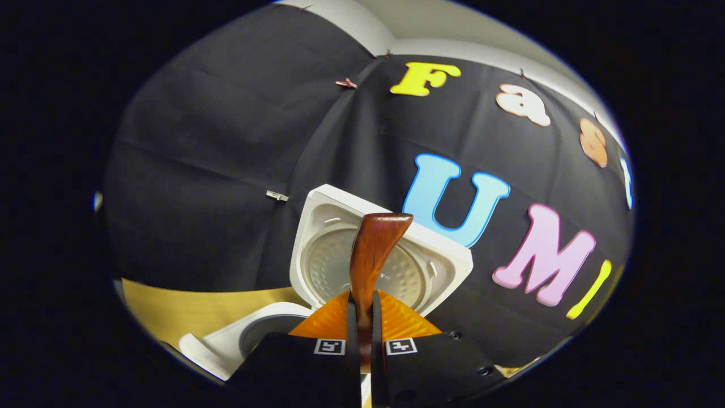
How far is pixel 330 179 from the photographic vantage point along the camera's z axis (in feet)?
2.31

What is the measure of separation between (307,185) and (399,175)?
38.0 centimetres

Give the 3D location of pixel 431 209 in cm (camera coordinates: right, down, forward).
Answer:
(22.4, 0.8, 57.5)

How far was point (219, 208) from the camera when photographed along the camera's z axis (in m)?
0.70

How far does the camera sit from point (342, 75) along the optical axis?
737mm

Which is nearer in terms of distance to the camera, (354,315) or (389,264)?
(354,315)

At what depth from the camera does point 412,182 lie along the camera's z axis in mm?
614

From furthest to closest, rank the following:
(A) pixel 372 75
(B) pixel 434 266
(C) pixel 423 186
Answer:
(A) pixel 372 75 > (C) pixel 423 186 > (B) pixel 434 266

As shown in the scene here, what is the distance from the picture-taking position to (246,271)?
0.80 metres

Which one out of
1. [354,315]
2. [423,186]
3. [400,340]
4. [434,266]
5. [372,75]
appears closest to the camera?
[400,340]

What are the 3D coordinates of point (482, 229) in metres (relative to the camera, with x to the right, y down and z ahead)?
(0.373, 0.076, 0.483)

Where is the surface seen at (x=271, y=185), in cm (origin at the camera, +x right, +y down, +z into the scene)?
(-43.5, -12.2, 77.4)

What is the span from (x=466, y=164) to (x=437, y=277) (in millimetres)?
493

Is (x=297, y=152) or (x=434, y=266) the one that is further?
(x=297, y=152)

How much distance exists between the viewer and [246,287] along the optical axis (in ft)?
2.65

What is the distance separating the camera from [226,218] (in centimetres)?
73.3

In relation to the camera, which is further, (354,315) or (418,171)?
(418,171)

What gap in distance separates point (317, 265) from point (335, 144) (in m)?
0.59

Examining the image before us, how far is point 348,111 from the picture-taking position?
2.325 feet

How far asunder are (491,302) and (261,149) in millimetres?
1201

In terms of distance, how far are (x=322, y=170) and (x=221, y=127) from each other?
22.96 inches

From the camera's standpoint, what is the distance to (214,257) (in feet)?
2.33

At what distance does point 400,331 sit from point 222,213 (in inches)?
38.41
